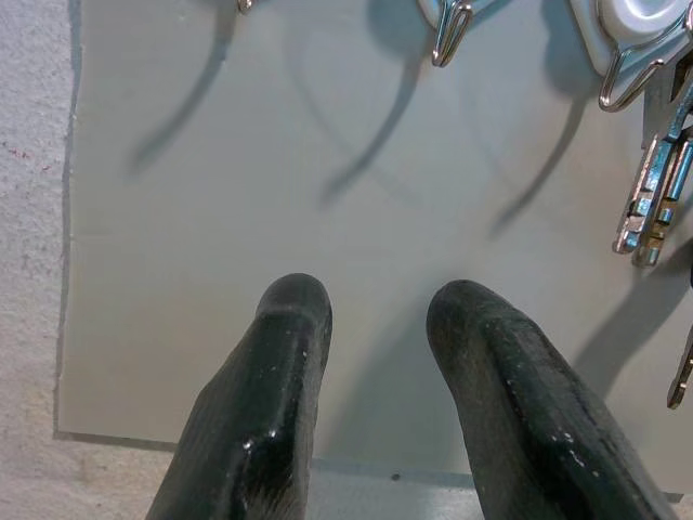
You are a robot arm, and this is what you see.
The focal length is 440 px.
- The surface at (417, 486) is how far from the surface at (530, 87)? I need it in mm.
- As the crow flies, the surface at (530, 87) to the surface at (417, 486) is 170 mm.
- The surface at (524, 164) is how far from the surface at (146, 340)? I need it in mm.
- As the crow flies, the surface at (146, 340) to the surface at (524, 164) is 151 mm.
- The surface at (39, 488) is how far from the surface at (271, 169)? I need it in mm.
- As the crow flies, the surface at (271, 169) to the surface at (39, 488) is 159 mm.
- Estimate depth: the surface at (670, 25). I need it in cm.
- The surface at (670, 25) lies at roughly 14.4 cm from the camera.
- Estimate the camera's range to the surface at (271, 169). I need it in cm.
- From the lens, the surface at (271, 169) is about 14.9 cm away.
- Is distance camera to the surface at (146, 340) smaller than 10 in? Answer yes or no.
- yes
